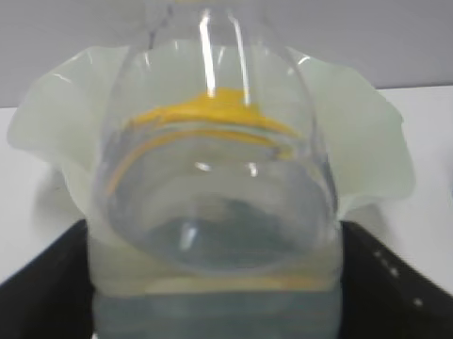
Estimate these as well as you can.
The side-to-side move that centers the gripper on the plate at (x=56, y=122) is 87 mm to the left.
The plate at (x=56, y=122) lies ahead of the gripper tips, along the gripper axis, by 143 mm.
